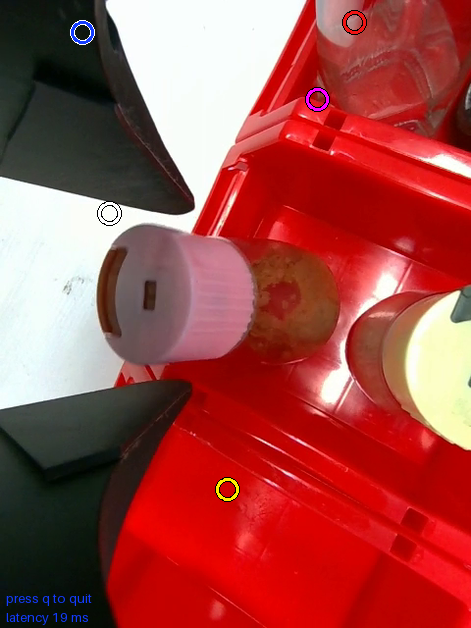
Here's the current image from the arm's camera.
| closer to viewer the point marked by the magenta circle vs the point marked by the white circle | the point marked by the magenta circle |
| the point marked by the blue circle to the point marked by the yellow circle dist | 0.218 m |
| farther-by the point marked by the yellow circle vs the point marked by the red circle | 0.069 m |
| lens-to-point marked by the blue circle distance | 0.055 m |
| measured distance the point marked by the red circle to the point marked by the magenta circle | 0.043 m |
